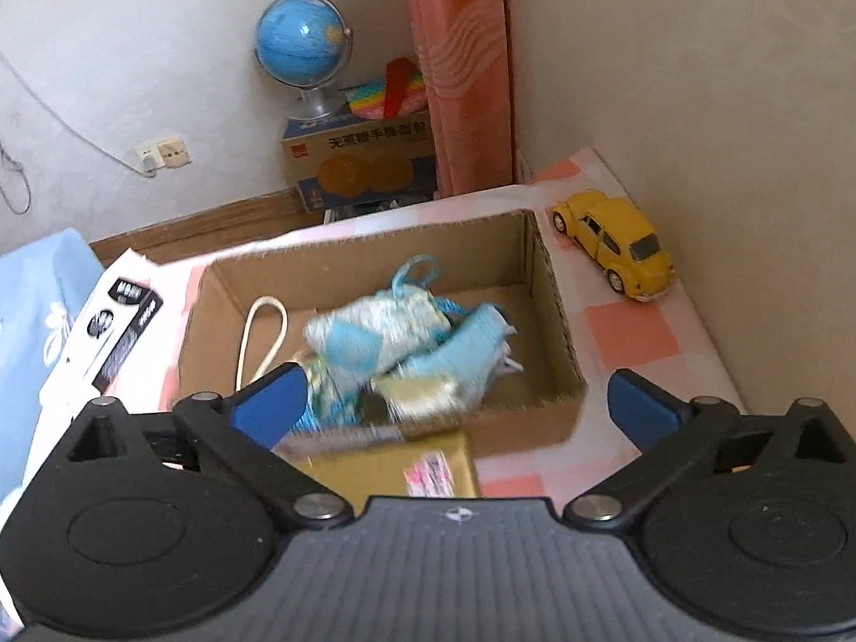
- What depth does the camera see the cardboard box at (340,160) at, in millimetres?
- Roughly 982 millimetres
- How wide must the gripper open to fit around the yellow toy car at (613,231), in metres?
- Roughly 0.049 metres
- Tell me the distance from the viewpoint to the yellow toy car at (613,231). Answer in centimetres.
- Roughly 32.2 centimetres
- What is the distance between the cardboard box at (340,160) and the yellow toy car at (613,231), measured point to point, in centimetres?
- Roughly 78.3 centimetres
